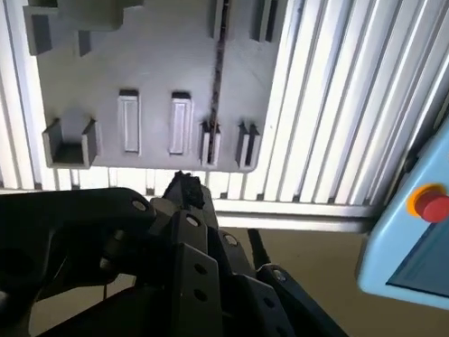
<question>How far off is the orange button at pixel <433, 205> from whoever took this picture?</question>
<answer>32.6 cm</answer>
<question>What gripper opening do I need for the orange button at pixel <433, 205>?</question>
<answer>3.1 cm</answer>
